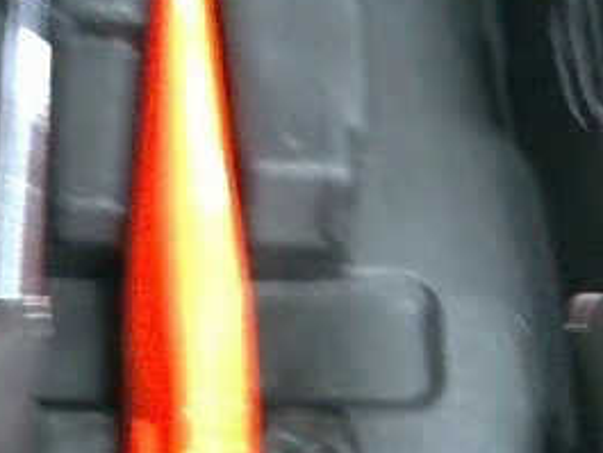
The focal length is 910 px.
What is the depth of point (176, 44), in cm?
11.7
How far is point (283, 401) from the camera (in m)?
0.118
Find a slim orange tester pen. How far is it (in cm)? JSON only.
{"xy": [190, 394], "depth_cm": 10.5}
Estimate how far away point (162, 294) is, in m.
0.110
